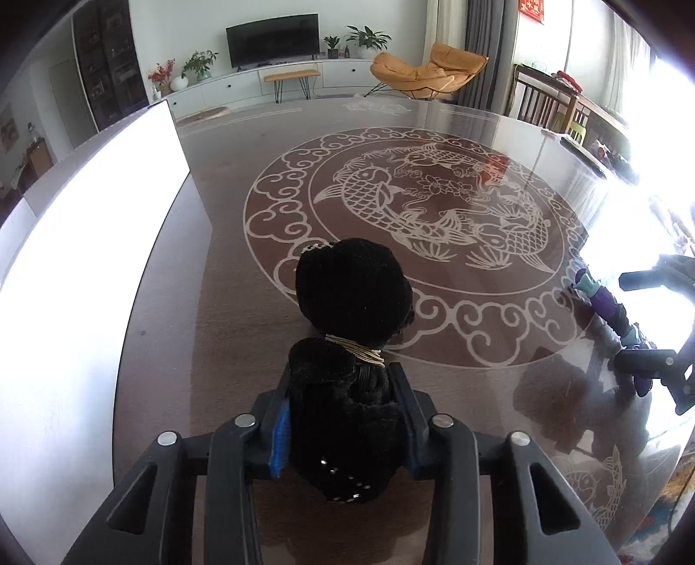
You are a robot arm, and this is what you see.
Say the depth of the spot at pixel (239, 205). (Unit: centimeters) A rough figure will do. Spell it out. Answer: twenty-one centimetres
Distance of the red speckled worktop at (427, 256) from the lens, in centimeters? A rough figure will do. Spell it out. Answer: not visible
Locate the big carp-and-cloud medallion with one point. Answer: (408, 244)
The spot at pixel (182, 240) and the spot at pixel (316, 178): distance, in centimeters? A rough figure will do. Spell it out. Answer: thirteen centimetres
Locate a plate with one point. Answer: plate not visible
